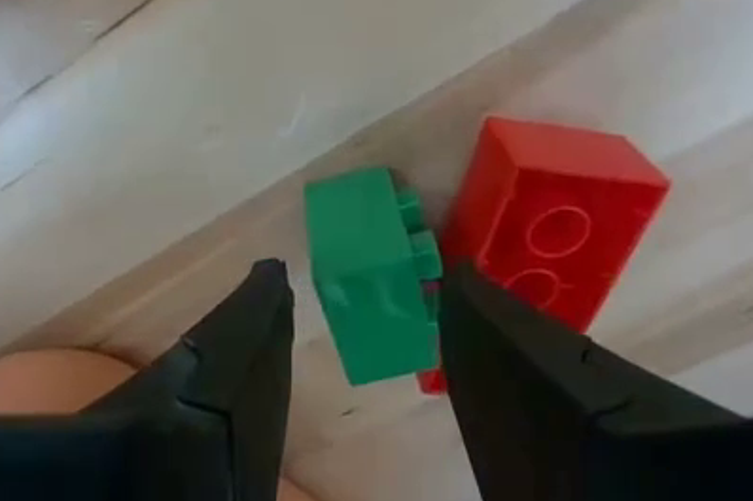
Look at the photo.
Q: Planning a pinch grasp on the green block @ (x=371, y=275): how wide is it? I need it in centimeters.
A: about 2.3 cm
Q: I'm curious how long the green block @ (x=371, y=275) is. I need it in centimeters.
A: about 4.4 cm
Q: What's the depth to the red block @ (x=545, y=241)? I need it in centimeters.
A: about 12.2 cm
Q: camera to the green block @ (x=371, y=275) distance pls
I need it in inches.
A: about 4.3 in
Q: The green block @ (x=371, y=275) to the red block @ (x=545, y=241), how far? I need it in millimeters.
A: about 38 mm
